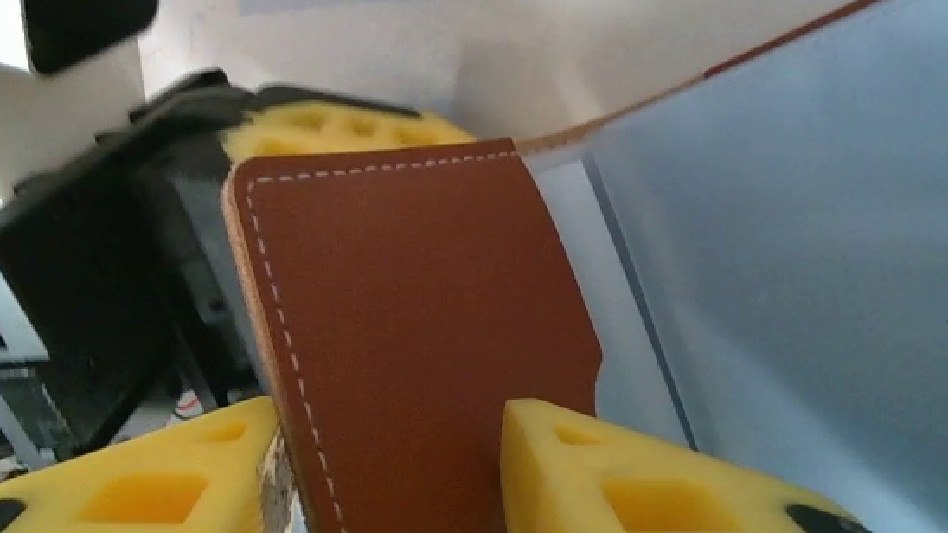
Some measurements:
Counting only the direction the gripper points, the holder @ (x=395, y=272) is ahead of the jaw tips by 16 mm.
